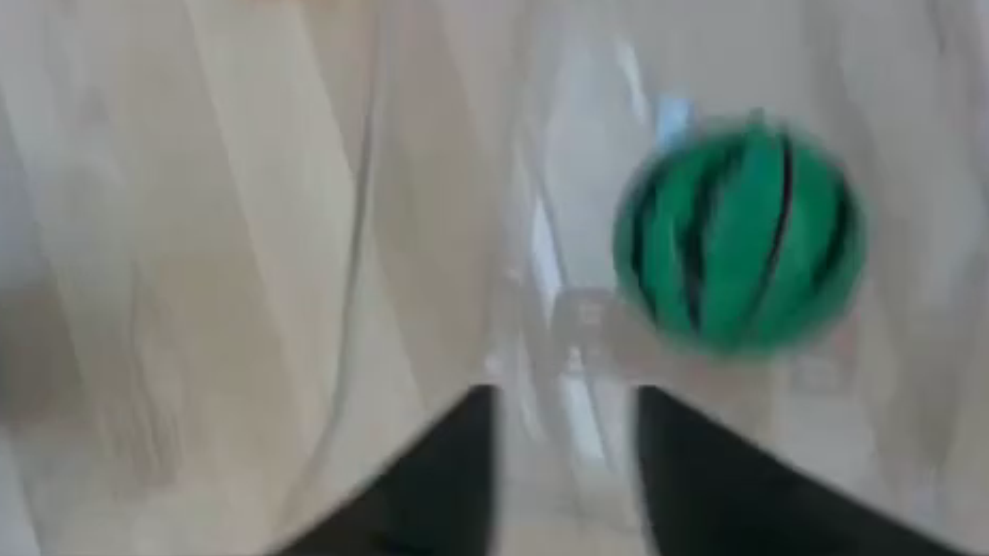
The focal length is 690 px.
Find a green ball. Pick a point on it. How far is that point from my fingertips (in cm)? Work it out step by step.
Where the fingertips would meet: pixel (571, 422), depth ≈ 11.0 cm
Green ball: pixel (742, 244), depth ≈ 16.9 cm
Forward = object depth − fingertip depth = 16.9 − 11.0 = 5.9 cm
Right of the fingertips ≈ 4.7 cm
Down from the fingertips ≈ -3.3 cm
Total distance = √(forward² + right² + down²) = √(5.9² + 4.7² + (-3.3)²) = 8.2 cm
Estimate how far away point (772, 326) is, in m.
0.169
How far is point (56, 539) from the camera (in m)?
0.297
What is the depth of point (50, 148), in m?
0.287
